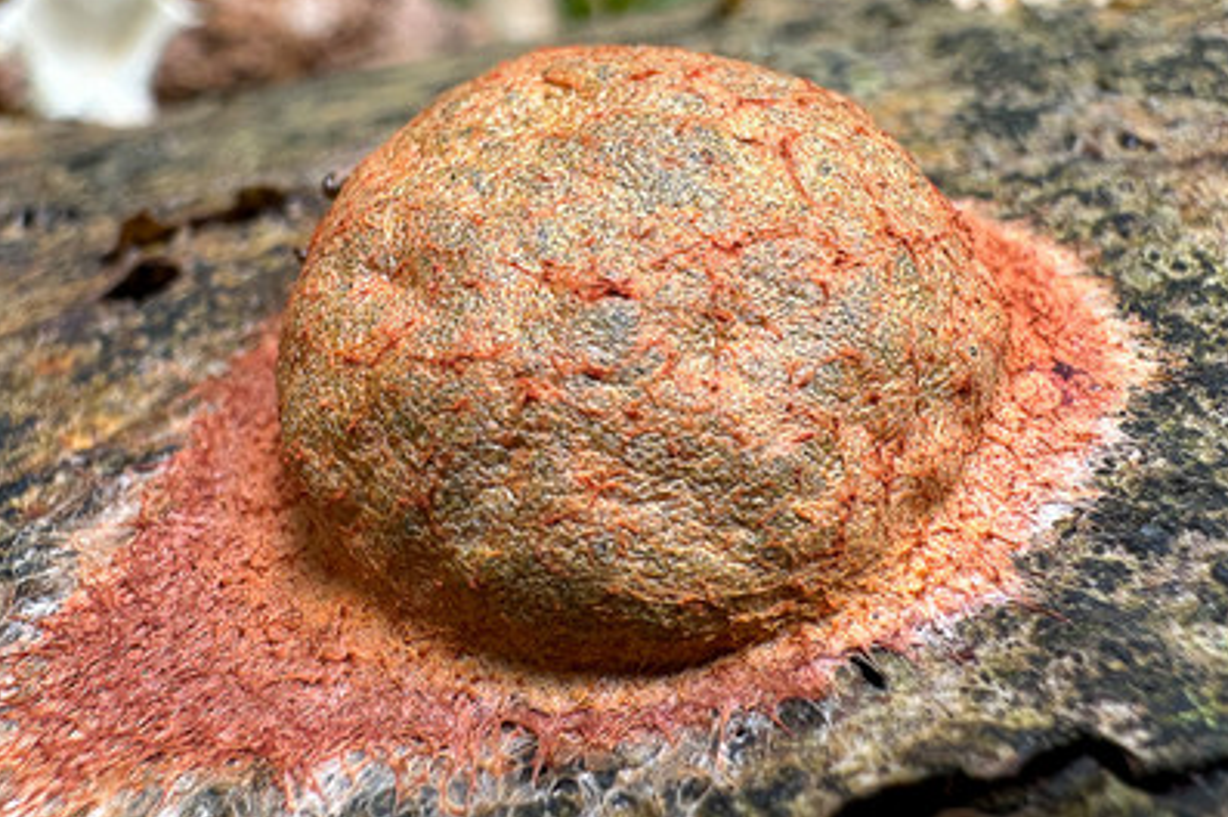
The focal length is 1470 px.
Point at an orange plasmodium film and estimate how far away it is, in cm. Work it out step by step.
Location: (586, 437)
Edges: (1, 688), (1059, 252)
Size in pixels = √((1059 - 1)² + (688 - 252)²) = 1144 px
Real size ≈ 5.6 cm
Depth = focal length × real size / size in pixels = 1470 × 5.6 / 1144 = 7.2 cm
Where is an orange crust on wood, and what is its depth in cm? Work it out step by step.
Location: (416, 670)
Edges: (7, 716), (1139, 382)
Size in pixels = √((1139 - 7)² + (716 - 382)²) = 1180 px
Real size ≈ 5.8 cm
Depth = focal length × real size / size in pixels = 1470 × 5.8 / 1180 = 7.2 cm
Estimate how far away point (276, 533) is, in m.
0.077
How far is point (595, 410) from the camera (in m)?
0.069
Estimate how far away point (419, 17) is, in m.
0.199
